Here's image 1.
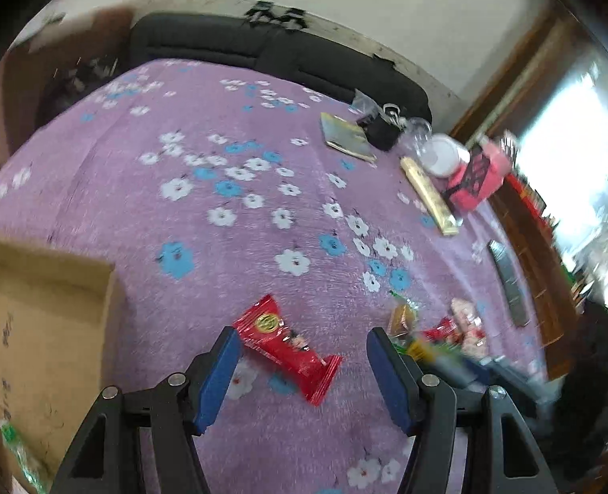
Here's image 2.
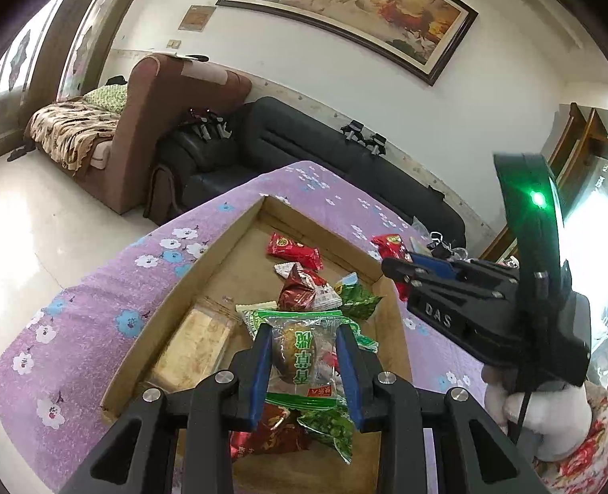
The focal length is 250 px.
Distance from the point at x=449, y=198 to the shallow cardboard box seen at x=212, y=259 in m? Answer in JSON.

{"answer_m": 1.95}

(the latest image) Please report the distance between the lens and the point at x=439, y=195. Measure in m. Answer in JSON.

{"answer_m": 1.61}

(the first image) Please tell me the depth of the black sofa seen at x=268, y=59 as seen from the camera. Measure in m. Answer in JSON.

{"answer_m": 0.95}

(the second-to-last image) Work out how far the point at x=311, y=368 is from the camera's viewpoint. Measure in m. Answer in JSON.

{"answer_m": 0.13}

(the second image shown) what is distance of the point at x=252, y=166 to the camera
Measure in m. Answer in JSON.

{"answer_m": 1.49}

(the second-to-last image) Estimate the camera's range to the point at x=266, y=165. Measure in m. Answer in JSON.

{"answer_m": 0.24}

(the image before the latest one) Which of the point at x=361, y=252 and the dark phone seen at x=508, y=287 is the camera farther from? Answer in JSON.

{"answer": "dark phone seen at x=508, y=287"}

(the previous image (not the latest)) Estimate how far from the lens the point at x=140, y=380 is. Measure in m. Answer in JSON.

{"answer_m": 0.10}

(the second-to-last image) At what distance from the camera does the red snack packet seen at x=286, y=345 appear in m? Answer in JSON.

{"answer_m": 0.13}

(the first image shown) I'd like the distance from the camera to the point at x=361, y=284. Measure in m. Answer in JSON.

{"answer_m": 0.20}

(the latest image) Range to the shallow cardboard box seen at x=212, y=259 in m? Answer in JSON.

{"answer_m": 0.20}

